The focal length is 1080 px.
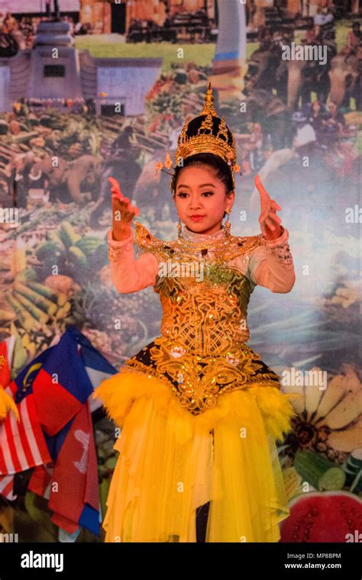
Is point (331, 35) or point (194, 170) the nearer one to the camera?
point (194, 170)

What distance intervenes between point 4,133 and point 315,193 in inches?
67.7

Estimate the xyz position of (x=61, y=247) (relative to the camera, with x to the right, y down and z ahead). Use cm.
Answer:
(-65, -23, 585)

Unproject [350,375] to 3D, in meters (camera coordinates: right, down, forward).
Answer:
(0.90, 0.45, 5.69)

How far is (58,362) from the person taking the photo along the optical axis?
5688mm

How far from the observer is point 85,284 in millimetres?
5836

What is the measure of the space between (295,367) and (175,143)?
4.53 feet

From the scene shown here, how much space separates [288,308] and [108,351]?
39.1 inches

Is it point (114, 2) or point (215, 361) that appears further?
point (114, 2)

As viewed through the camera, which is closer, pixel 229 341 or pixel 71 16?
pixel 229 341

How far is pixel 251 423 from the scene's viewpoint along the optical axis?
4.16 metres

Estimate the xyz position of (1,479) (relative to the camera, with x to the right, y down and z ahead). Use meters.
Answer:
(-0.95, 1.00, 5.68)

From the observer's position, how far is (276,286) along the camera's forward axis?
4.34 metres

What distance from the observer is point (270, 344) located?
18.9 ft

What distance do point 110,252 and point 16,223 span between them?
5.34 feet

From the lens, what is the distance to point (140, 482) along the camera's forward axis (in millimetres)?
4121

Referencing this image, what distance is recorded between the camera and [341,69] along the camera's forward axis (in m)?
5.79

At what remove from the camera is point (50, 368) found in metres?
5.68

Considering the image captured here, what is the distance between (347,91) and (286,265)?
1874 millimetres

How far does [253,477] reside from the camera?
163 inches

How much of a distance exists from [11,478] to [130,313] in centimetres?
108
